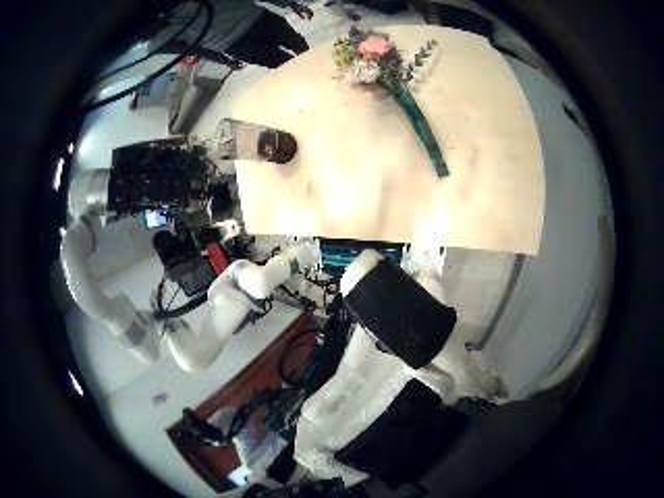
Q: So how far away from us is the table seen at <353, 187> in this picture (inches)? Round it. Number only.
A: 18
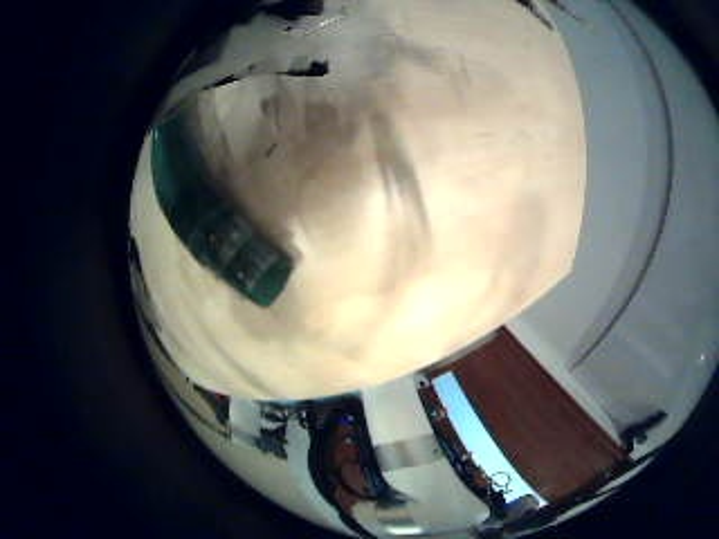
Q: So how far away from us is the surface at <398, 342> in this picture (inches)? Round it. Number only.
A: 6
